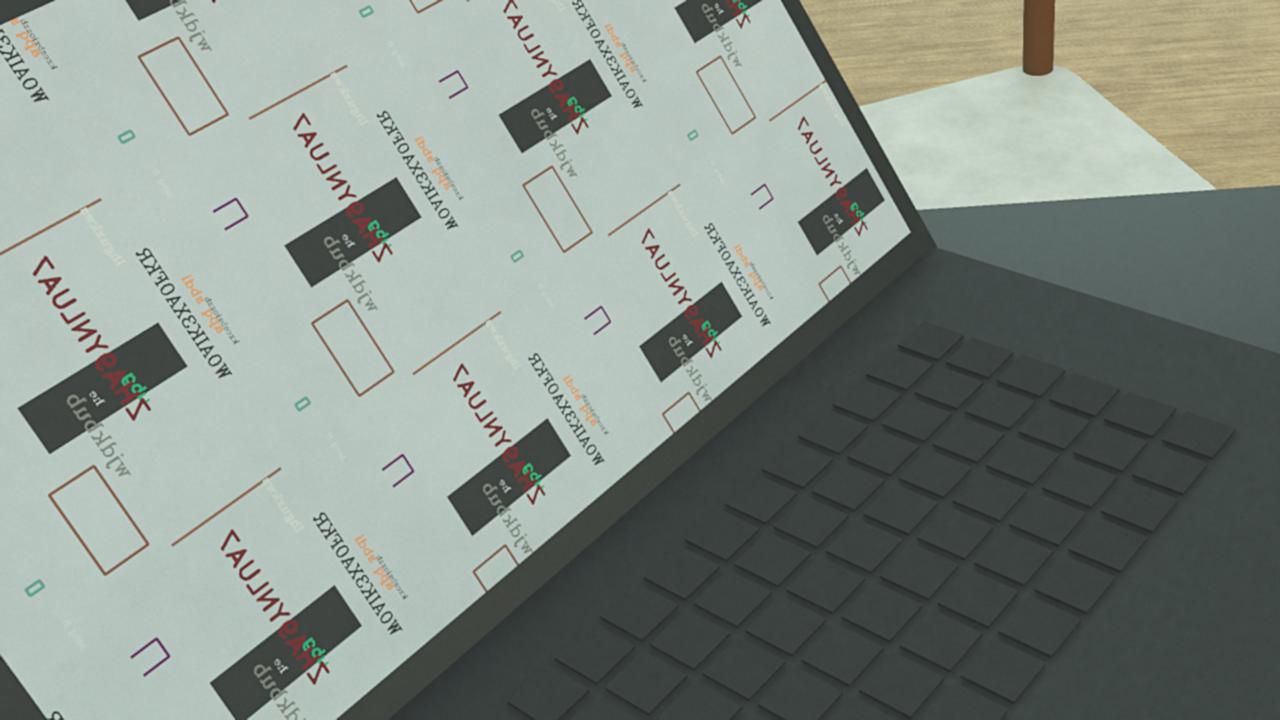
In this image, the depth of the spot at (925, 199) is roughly 128.5 cm.
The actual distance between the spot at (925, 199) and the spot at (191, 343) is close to 95.4 cm.
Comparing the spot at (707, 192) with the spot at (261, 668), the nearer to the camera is the spot at (261, 668).
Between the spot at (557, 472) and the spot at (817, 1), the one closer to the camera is the spot at (557, 472).
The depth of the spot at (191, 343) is 41.0 cm.
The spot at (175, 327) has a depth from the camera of 40.8 cm.
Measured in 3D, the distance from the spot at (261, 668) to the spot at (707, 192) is 21.4 cm.
